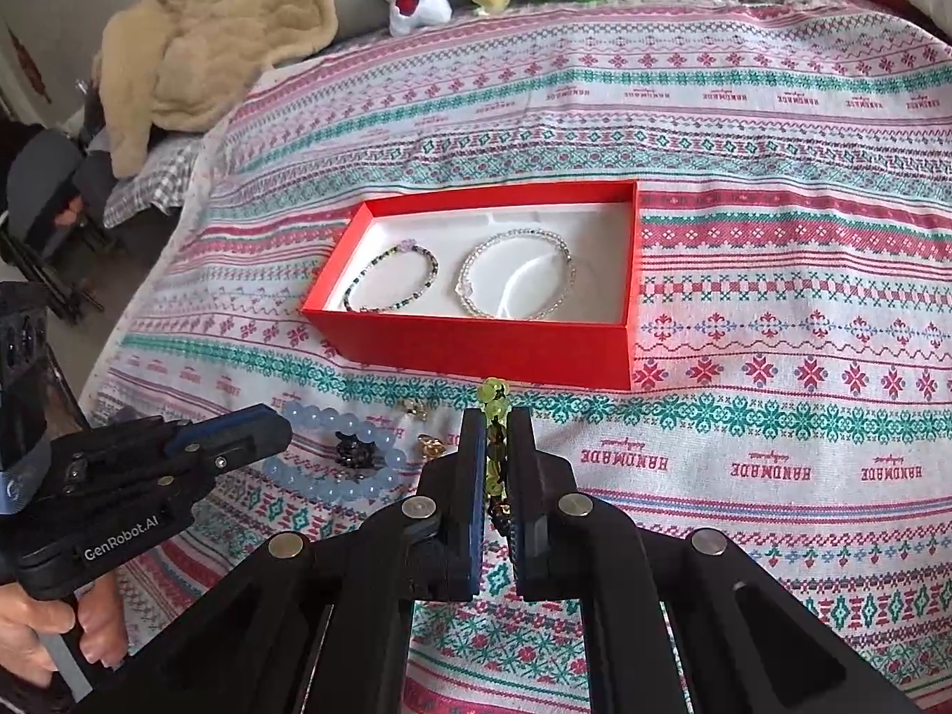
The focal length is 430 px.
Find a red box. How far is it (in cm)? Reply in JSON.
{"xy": [590, 355], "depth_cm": 18.6}
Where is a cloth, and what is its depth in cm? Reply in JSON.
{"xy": [852, 384], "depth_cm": 15.9}
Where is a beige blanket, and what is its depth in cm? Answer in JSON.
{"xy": [239, 0], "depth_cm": 64.2}
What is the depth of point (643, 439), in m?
0.183
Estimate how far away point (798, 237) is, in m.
0.214
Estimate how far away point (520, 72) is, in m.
0.388
